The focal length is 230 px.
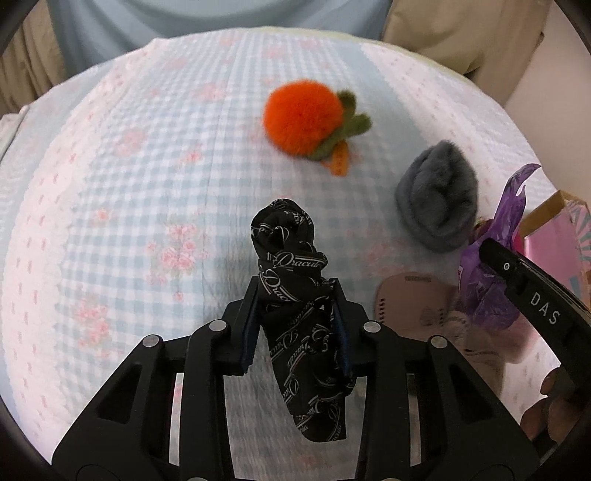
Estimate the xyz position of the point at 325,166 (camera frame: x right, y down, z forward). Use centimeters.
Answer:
(3.3, -6.8, 22.9)

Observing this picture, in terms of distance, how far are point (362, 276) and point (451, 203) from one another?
0.10 m

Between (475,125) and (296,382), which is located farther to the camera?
(475,125)

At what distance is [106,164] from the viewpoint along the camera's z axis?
0.21 m

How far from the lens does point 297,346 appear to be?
0.305 feet

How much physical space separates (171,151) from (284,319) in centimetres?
22.8

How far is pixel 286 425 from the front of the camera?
0.413 feet

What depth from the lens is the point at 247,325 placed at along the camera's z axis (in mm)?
82

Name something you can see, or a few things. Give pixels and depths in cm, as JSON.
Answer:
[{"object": "orange fluffy pompom", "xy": [302, 112], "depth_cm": 18.6}, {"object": "black patterned cloth", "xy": [291, 255], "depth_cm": 11.0}]

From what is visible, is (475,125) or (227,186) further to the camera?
(475,125)

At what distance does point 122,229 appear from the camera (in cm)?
17.9

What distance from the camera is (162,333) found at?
147 mm

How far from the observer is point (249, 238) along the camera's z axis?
191 mm

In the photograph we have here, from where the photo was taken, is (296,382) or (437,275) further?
(437,275)

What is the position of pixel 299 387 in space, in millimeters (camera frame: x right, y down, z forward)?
(2, 69, 83)

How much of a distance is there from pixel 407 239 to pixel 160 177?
0.26m

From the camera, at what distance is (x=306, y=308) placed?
0.10m

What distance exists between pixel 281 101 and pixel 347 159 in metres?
0.09
